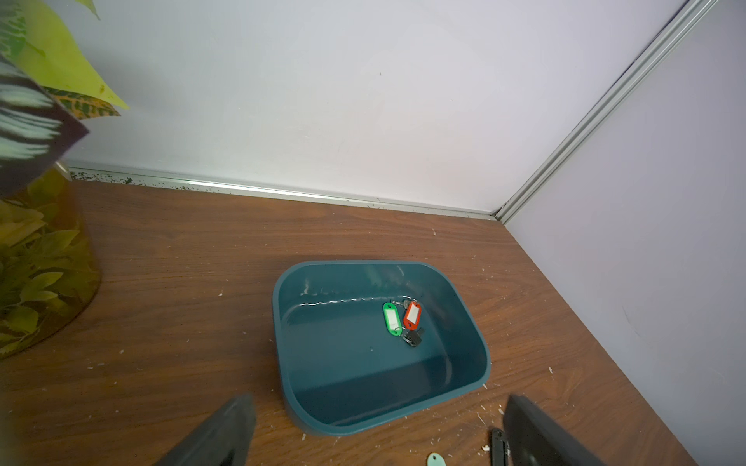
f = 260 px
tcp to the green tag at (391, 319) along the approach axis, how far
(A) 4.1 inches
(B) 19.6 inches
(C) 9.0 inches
(C)

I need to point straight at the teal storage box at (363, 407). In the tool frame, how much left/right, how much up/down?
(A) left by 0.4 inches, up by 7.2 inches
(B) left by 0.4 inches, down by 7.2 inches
(B)

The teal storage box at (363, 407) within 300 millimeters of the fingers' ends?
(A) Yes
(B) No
(A)

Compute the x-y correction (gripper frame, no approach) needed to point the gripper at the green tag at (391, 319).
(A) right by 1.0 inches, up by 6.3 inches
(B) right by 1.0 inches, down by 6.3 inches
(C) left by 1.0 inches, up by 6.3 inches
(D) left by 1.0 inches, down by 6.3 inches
(B)

